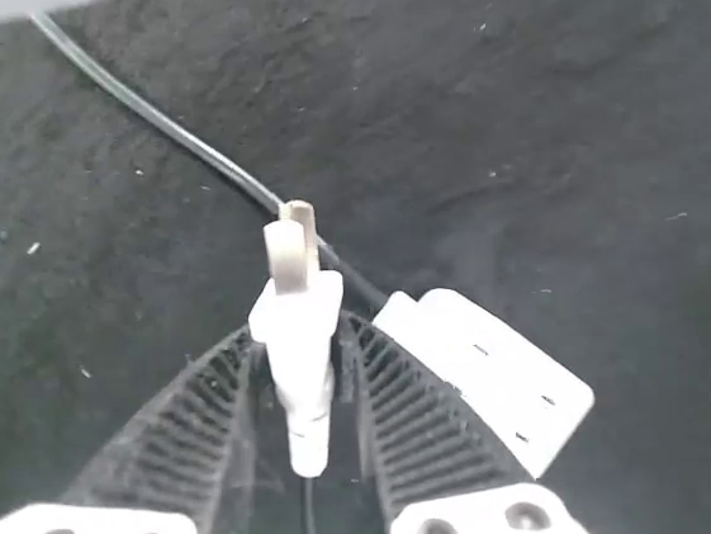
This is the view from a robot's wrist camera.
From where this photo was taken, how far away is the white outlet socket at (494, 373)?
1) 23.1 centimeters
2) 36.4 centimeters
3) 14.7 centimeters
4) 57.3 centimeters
3)
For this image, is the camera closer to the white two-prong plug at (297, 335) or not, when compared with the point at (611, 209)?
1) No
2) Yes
2)
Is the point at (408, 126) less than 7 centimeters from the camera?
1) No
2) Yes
1)
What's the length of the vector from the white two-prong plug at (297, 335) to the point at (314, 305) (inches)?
0.3 inches
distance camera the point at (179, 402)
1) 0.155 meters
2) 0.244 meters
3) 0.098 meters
3)
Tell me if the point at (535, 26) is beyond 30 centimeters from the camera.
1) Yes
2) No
2)
